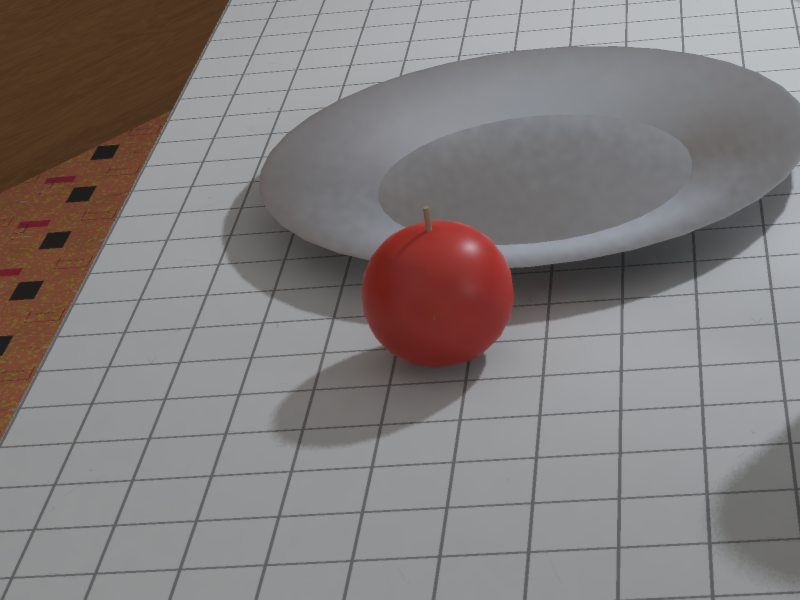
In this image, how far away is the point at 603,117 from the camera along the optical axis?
3.458ft

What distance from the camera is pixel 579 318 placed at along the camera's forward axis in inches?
34.36

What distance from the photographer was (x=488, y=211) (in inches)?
38.20

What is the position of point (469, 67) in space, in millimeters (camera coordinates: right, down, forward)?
(37, -123, 1102)

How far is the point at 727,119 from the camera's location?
3.322 feet

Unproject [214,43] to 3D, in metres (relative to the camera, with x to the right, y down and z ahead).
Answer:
(-0.111, -0.153, 1.245)

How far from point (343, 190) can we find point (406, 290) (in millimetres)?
191

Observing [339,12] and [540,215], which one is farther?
[339,12]

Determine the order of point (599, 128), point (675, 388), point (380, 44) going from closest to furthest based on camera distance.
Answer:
1. point (675, 388)
2. point (599, 128)
3. point (380, 44)

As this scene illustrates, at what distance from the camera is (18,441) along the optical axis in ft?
2.757

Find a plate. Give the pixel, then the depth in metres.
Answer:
[538, 152], 1.025 metres

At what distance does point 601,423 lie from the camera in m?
0.794

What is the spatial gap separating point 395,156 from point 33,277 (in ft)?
6.322

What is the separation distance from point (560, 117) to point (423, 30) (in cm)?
18.2

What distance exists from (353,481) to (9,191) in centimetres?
249.2

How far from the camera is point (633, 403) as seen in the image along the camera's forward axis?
2.640ft

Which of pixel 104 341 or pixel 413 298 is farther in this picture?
pixel 104 341

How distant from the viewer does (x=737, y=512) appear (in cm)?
72.9
